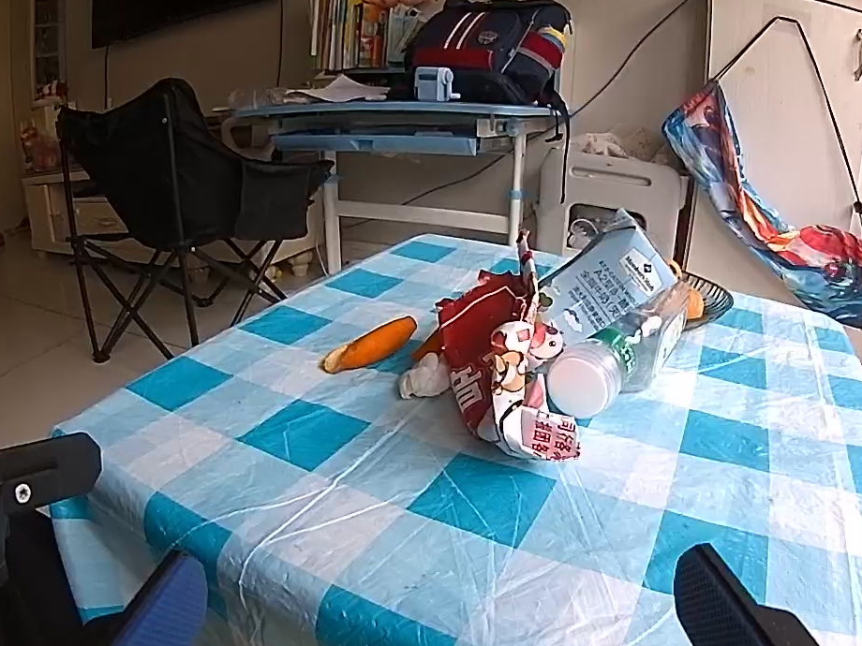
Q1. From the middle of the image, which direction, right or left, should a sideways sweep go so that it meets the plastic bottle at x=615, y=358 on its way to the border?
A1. right

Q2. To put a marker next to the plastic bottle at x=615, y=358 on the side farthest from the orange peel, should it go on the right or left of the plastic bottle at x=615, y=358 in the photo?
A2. right

